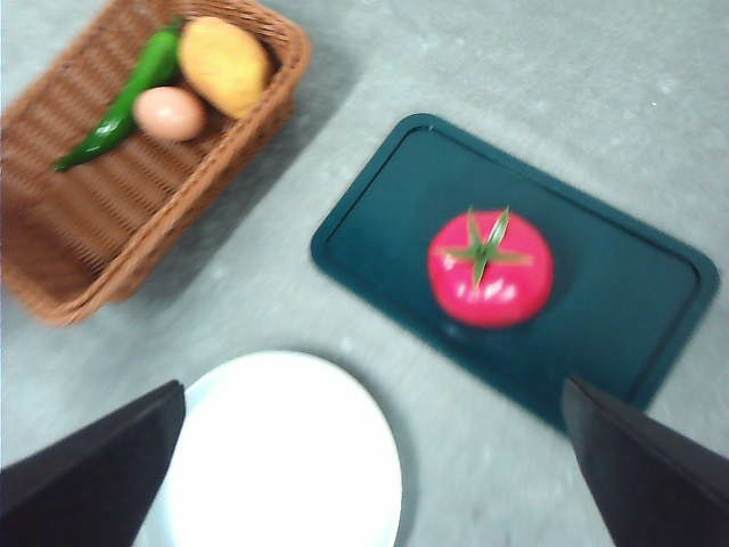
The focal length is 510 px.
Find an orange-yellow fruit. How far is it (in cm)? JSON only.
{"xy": [222, 63], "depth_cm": 39.0}
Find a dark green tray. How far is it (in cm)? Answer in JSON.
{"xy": [621, 313], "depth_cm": 36.0}
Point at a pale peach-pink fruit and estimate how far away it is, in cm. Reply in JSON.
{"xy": [169, 112], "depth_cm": 40.9}
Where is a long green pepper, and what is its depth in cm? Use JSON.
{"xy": [127, 96], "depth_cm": 42.9}
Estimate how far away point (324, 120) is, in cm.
44.6
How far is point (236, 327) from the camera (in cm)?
40.3
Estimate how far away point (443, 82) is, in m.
0.440
